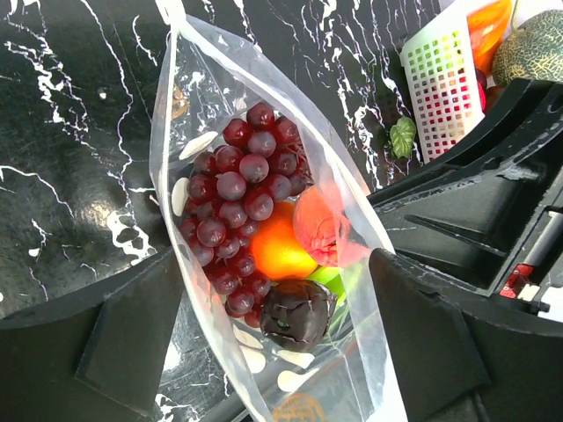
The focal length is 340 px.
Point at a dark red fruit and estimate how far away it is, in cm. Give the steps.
Pixel: (237, 132)
Opposite edges: (231, 145), (242, 120)
Size in the image = sqrt((242 - 231)^2 + (145 - 120)^2) = 27 px
True size ≈ 2.0 cm
Distance from the camera = focal length * true size / size in the image = 340 * 2.0 / 27 = 25.2 cm
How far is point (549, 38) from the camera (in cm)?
43.3
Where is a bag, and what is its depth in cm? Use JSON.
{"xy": [215, 75], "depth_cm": 31.9}
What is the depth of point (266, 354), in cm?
34.2
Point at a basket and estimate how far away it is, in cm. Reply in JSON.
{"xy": [436, 57], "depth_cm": 42.4}
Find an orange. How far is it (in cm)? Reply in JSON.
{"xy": [280, 257], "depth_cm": 26.1}
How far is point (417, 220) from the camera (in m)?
0.177
